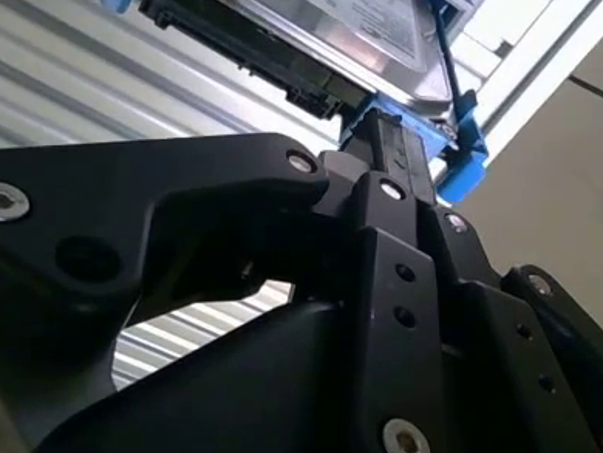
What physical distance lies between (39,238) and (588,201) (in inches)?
55.90

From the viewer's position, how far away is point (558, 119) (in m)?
1.200

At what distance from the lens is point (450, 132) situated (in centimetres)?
17.9

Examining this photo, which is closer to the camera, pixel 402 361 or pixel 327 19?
pixel 402 361

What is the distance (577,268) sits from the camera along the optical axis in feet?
4.740

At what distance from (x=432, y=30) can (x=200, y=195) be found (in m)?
0.173

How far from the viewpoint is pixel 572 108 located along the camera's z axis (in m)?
1.180

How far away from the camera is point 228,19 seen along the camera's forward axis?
164mm

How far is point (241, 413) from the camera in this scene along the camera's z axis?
0.236 feet

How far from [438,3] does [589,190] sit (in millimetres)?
1177

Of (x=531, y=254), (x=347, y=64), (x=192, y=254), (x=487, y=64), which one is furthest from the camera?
(x=531, y=254)

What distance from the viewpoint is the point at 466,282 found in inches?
4.13

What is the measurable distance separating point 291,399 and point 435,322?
0.025 meters

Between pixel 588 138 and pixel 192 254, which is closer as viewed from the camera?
pixel 192 254

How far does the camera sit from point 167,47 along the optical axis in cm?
33.7

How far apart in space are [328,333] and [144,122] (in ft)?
0.993

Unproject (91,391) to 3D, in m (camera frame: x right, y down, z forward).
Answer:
(-0.024, 0.019, 0.075)

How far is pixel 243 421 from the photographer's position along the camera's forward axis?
7.1 cm

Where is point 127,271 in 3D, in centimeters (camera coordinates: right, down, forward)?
(-2.0, 0.5, 7.6)

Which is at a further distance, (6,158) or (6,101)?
(6,101)

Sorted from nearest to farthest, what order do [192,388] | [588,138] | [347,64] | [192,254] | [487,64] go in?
[192,388] < [192,254] < [347,64] < [487,64] < [588,138]

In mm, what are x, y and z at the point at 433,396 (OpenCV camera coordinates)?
(16, 21, 75)

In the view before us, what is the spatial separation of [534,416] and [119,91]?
1.066 ft
